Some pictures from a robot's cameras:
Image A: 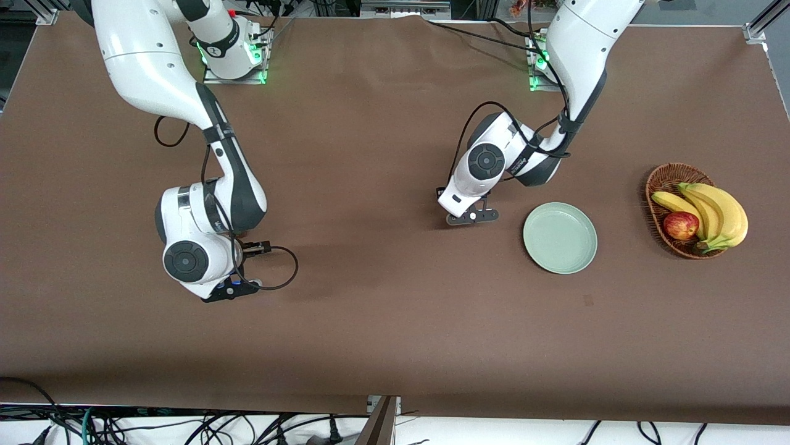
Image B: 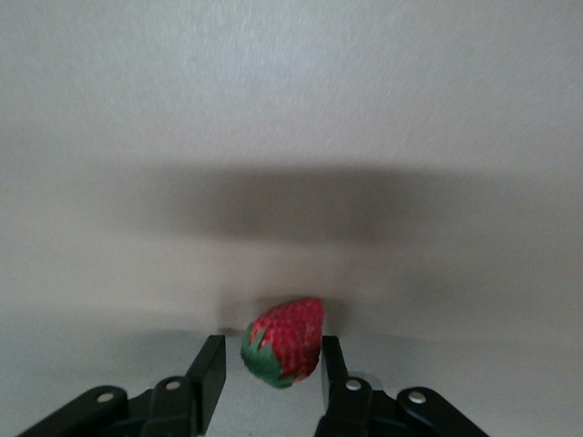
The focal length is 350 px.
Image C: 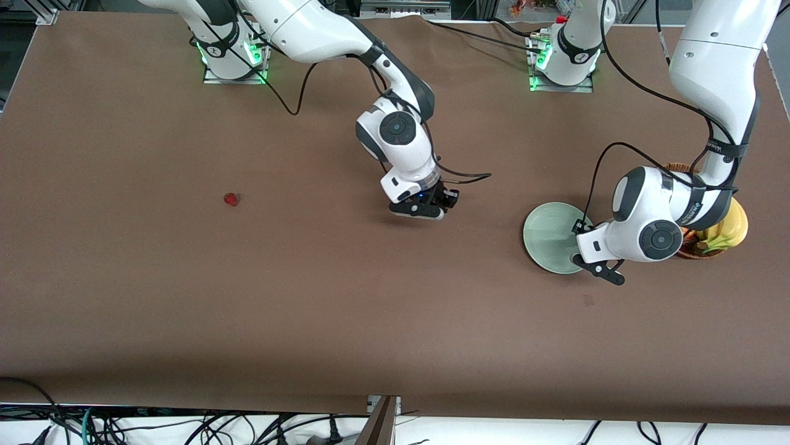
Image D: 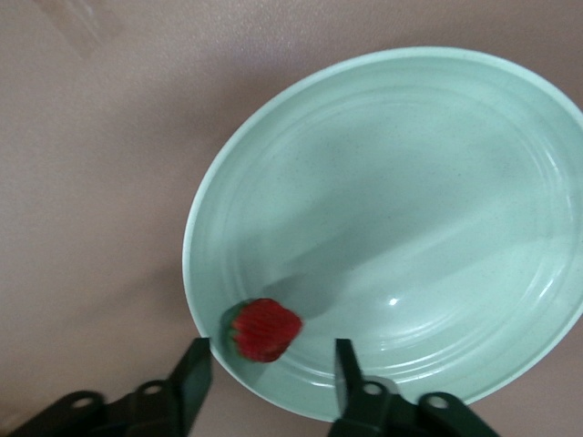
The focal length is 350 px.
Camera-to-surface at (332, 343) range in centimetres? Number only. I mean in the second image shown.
15

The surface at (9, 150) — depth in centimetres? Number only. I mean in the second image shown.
14

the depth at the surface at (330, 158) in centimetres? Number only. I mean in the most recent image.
16

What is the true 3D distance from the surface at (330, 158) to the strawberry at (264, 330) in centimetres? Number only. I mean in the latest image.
9

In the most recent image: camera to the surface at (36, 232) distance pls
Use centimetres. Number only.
17

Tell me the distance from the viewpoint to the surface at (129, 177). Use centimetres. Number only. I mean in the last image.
17

